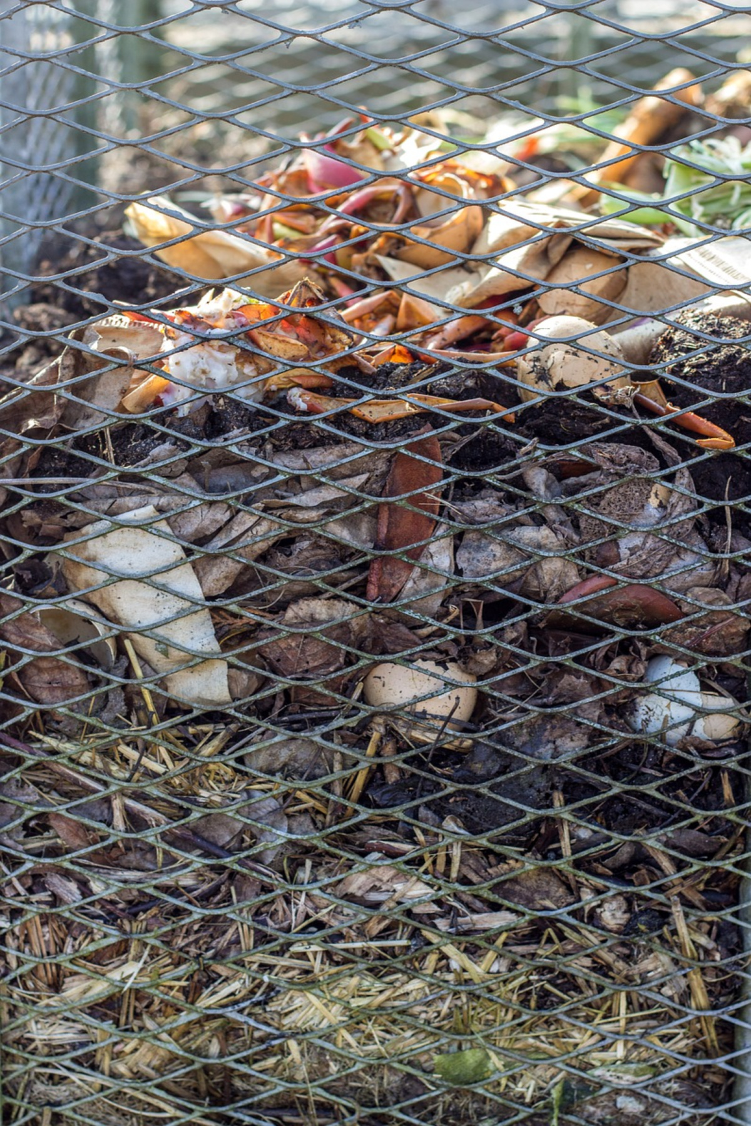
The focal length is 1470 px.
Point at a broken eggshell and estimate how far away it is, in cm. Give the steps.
Pixel: (424, 695)
Edge pixels: (364, 684), (474, 704)
Size in the image = √((474 − 364)² + (704 − 684)²) = 112 px
Actual size ≈ 4.5 cm
Depth = focal length × actual size ÷ size in the image = 1470 × 4.5 ÷ 112 = 59.1 cm
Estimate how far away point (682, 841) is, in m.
0.598
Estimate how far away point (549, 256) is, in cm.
67.6
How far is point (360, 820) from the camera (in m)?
0.583
